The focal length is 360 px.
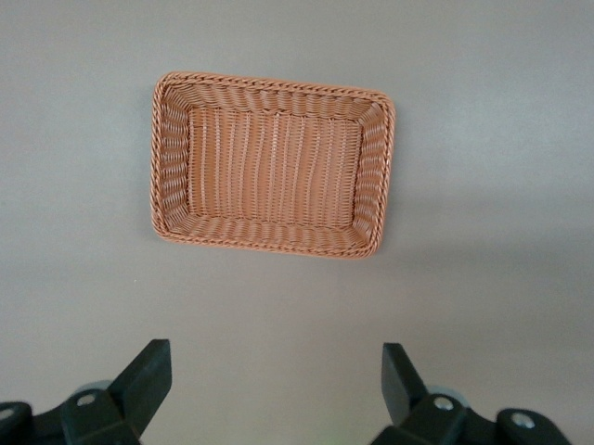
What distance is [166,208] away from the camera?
21.37 inches

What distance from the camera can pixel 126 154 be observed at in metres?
0.573

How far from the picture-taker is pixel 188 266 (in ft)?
1.989

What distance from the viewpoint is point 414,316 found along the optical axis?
62.5cm

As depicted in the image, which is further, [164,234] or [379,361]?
[379,361]

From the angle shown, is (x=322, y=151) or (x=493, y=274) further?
(x=493, y=274)

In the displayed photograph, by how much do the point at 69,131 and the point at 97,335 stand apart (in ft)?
1.141

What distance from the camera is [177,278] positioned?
2.001ft

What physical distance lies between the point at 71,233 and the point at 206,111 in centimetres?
30.5

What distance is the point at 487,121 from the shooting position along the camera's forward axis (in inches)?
22.37

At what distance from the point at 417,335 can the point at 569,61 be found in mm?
500

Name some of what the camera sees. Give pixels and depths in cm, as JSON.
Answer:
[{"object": "brown basket", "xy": [172, 158], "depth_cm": 54.4}]

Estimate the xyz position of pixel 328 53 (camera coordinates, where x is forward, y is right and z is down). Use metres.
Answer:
(0.549, 0.043, -0.266)

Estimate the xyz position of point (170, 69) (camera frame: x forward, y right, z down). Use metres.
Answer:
(0.551, -0.200, -0.243)

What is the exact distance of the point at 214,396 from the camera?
64.6 centimetres

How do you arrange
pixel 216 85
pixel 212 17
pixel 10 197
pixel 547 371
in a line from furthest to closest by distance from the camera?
pixel 547 371
pixel 10 197
pixel 212 17
pixel 216 85

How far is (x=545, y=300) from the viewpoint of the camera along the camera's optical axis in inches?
24.44

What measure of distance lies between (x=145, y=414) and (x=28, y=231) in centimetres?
61.7
